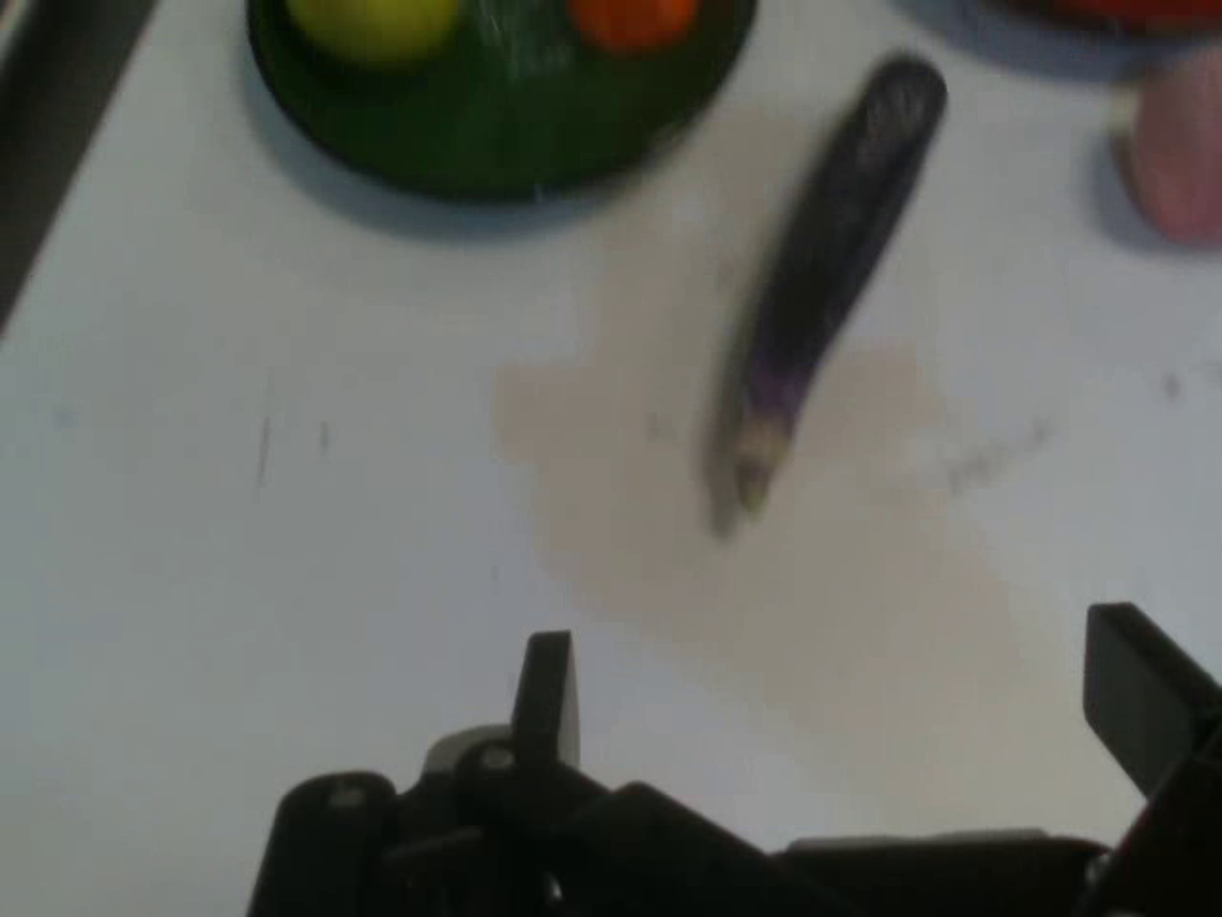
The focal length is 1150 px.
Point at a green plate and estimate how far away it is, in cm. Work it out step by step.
Pixel: (520, 113)
Opposite edges: (277, 100), (709, 100)
Size in pixels = 709 - 277 = 432 px
Actual size: about 17.9 cm
Depth = focal length * actual size / size in pixels = 1150 * 17.9 / 432 = 47.7 cm
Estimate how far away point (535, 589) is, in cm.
43.4
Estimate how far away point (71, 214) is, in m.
0.500
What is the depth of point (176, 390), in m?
0.470
